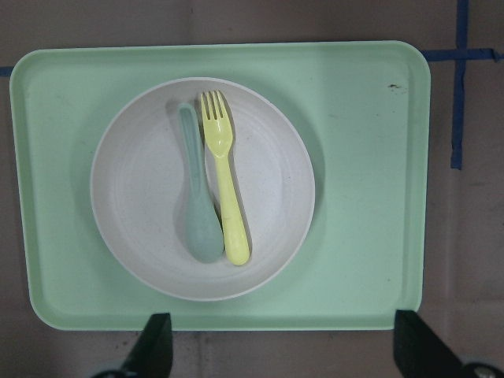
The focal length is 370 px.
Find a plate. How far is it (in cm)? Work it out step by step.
Position in the image: (138, 171)
Edge pixels: (122, 109), (282, 269)
Size in pixels = √((282 - 122)² + (269 - 109)²) = 226 px
True size ≈ 20.2 cm
Depth = focal length · true size / size in pixels = 370 · 20.2 / 226 = 33.1 cm
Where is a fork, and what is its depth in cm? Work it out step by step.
Position in the image: (217, 130)
Edge pixels: (211, 91), (240, 265)
Size in pixels = √((240 - 211)² + (265 - 91)²) = 176 px
True size ≈ 16.2 cm
Depth = focal length · true size / size in pixels = 370 · 16.2 / 176 = 34.1 cm
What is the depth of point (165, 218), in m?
0.351
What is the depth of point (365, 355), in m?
0.366
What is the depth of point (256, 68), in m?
0.337
